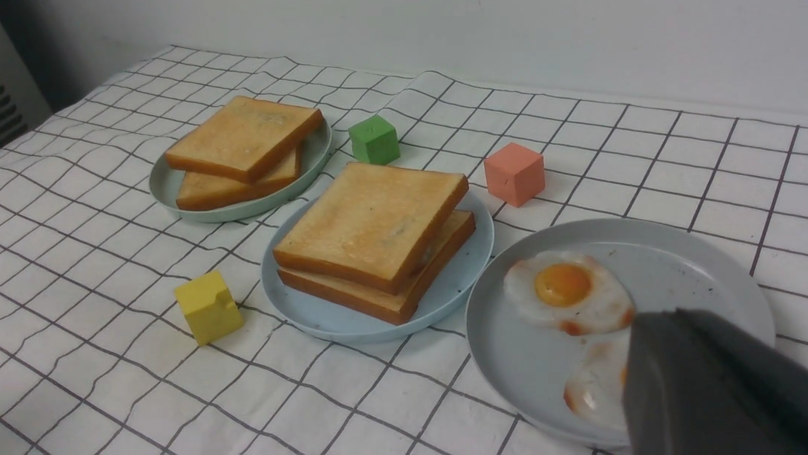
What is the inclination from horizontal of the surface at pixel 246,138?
0 deg
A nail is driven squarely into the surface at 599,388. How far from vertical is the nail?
6 deg
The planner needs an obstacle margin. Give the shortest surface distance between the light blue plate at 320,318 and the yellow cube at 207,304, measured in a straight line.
1.0 in
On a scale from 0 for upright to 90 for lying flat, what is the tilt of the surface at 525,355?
88 deg
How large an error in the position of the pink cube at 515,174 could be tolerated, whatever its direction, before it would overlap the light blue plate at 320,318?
1.2 in
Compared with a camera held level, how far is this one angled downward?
39 deg
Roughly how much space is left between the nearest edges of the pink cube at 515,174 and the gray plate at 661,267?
2.4 in
